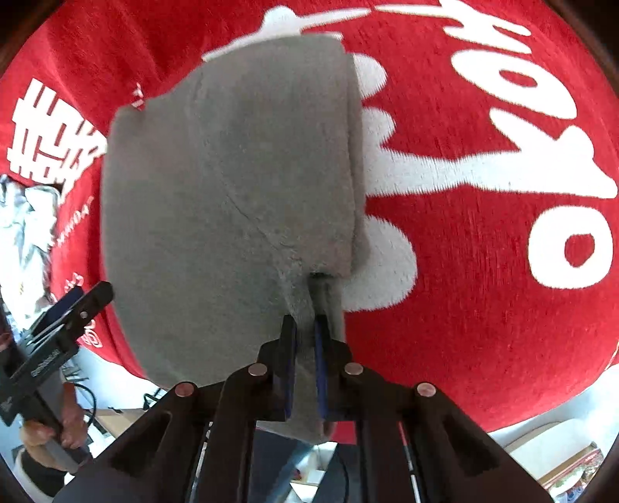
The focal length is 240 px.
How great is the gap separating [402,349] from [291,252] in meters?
0.090

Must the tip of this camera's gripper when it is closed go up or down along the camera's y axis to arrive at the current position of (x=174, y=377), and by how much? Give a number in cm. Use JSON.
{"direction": "down", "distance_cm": 5.7}

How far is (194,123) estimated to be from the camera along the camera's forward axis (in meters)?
0.126

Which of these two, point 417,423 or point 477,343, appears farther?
point 477,343

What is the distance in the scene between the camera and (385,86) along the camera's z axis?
0.399 ft

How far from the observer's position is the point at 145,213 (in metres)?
0.136

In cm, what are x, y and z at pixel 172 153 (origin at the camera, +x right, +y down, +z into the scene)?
(-8.9, -7.3, 13.1)

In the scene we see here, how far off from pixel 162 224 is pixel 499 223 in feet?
0.680

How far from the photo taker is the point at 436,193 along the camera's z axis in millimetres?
116

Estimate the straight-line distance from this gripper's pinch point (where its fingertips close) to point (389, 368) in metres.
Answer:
0.062

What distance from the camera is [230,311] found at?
124 millimetres

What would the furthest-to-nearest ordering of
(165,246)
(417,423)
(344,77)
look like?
(165,246), (344,77), (417,423)

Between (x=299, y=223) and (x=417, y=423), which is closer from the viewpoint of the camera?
(x=417, y=423)

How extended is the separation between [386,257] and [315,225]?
4.9 centimetres

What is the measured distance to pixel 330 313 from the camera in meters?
0.117

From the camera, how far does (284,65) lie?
0.330ft

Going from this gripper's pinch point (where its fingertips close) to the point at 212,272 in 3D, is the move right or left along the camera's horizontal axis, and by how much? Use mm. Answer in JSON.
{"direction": "left", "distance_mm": 51}

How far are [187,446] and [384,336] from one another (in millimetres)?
119

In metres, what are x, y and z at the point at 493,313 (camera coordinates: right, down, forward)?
(0.115, 0.032, 0.107)

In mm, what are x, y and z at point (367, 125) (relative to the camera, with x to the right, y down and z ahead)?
(40, -84, 127)

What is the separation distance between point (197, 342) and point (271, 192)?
102mm

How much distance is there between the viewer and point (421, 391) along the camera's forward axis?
65 mm

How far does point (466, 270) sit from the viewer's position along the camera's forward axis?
0.367 ft

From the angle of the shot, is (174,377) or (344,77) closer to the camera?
(344,77)

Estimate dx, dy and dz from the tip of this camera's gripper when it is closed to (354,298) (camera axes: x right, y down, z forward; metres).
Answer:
(0.029, -0.015, 0.006)

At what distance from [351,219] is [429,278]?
59 millimetres

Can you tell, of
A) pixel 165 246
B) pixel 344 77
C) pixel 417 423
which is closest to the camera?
pixel 417 423
